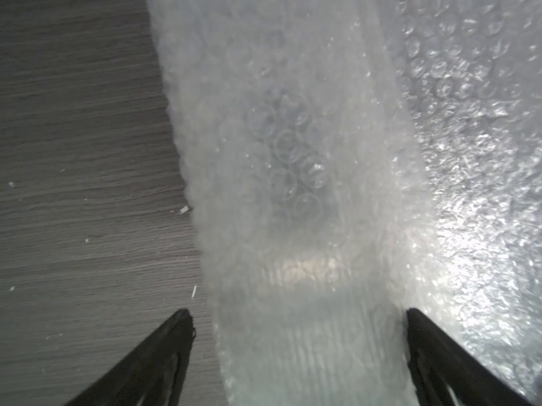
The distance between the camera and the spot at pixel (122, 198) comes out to 0.16 metres.
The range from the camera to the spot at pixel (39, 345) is 0.18 metres.
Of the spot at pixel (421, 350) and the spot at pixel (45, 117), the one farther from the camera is the spot at pixel (45, 117).
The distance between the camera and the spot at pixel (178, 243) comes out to 0.16 metres.
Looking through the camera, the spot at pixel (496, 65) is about 0.11 metres away.
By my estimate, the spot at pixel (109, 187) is 0.16 metres from the camera.
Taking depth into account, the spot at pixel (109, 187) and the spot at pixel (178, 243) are 0.05 metres apart.
